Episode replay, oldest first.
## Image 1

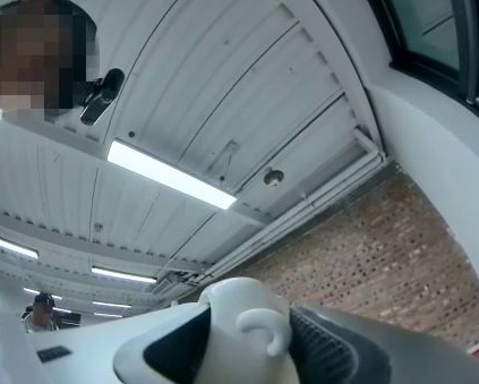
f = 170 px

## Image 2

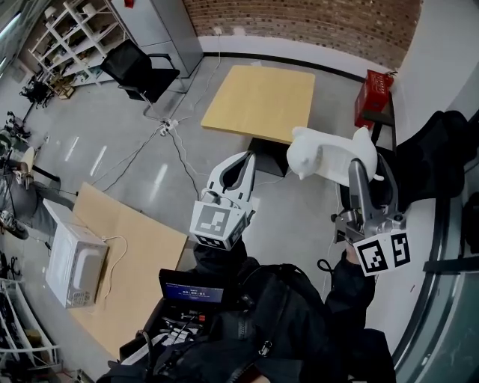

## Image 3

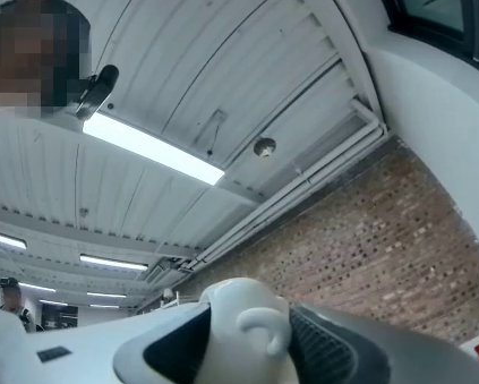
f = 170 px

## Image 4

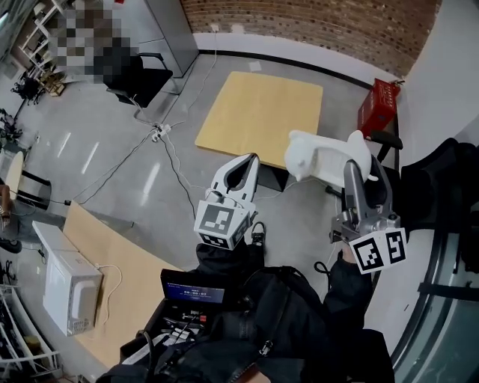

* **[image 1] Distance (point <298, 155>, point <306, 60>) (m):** 0.9
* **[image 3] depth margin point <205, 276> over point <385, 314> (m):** 2.1
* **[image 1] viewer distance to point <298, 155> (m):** 1.8
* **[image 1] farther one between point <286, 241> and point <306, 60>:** point <286, 241>
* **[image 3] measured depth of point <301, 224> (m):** 2.0
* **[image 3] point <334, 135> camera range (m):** 1.8
